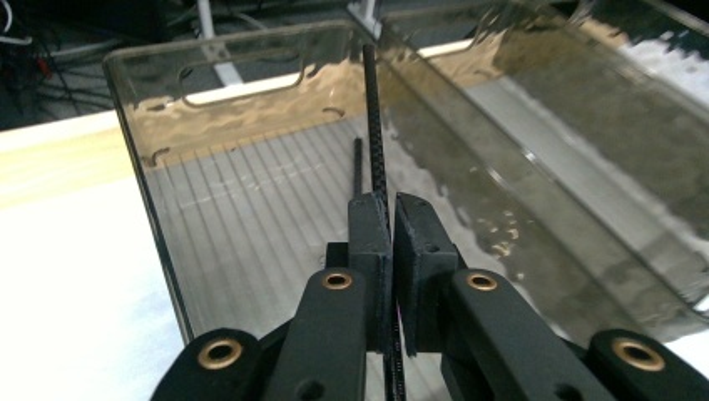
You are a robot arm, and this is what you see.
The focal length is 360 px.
Query: What's the camera's distance to the spot at (283, 273)? Round it. Answer in a sentence.
Result: From where the picture was taken, the spot at (283, 273) is about 21 cm away.
Query: How far into the scene is the spot at (545, 20), counting from the camera? Round it. Answer in a sentence.
Result: The z-distance from the camera to the spot at (545, 20) is 32 cm.
Query: How far is the spot at (380, 226) from where the picture was taken? Round it. Answer in a sentence.
Result: Relative to the camera, the spot at (380, 226) sits at a depth of 9 cm.
Query: Checking: how far is the spot at (72, 246) from my camera right now? Round it. Answer in a sentence.
Result: From the lens, the spot at (72, 246) is about 21 cm away.
Query: Which is further into the scene, the spot at (641, 172) or the spot at (54, 172)? Answer in a sentence.
Result: Between the spot at (54, 172) and the spot at (641, 172), the one that lies farther from the camera is the spot at (641, 172).
Query: What's the depth to the spot at (173, 248)? Round it. Tell me briefly.
Result: The spot at (173, 248) sits 21 cm from the camera.
Query: Quick check: how far is the spot at (283, 273) from the spot at (54, 172)? Round it. Answer in a sentence.
Result: Going straight from the spot at (283, 273) to the spot at (54, 172) covers 16 cm.
